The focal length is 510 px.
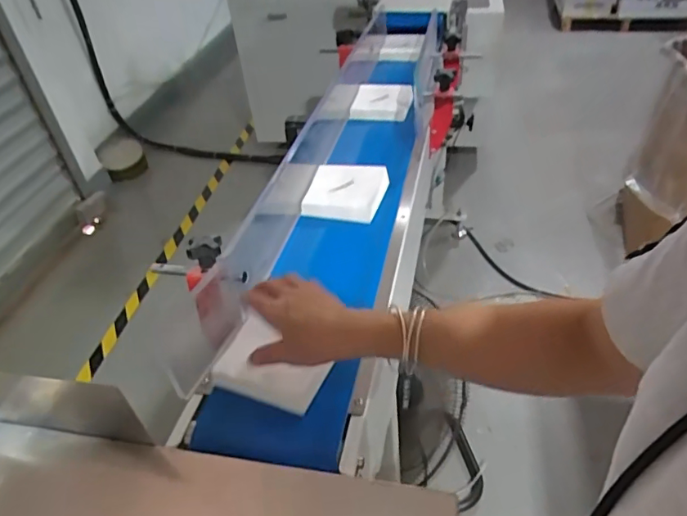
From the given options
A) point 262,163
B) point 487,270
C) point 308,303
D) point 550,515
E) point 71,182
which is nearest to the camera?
point 308,303

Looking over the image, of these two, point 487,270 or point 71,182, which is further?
point 71,182

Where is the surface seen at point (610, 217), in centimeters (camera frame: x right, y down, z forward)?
(109.5, -16.6, 207.4)

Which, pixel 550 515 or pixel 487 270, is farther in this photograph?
pixel 487 270

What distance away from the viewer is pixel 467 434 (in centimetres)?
129.3

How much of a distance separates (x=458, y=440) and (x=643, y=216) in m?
1.190

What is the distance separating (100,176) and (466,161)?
1.723 m

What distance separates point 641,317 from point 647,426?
0.292 ft

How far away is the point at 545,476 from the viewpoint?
1274 millimetres

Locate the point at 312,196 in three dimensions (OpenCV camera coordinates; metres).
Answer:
(-0.050, -0.097, 0.815)

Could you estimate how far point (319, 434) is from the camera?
1.749 ft

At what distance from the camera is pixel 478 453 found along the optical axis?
130.1 centimetres

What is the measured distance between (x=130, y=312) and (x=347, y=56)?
1288 mm

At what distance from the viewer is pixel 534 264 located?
6.450 feet

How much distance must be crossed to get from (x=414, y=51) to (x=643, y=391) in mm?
1185

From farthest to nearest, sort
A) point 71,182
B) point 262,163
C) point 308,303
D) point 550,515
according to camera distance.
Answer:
point 262,163, point 71,182, point 550,515, point 308,303

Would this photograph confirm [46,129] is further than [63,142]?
No

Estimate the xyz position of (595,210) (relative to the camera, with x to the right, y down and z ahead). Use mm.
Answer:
(1051, -199, 2108)

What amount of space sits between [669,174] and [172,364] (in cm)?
165.8

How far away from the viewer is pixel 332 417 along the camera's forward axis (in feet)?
1.750

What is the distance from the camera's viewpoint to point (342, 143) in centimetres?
98.7

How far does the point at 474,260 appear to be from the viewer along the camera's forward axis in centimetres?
196.2

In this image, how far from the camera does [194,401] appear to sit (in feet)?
1.852
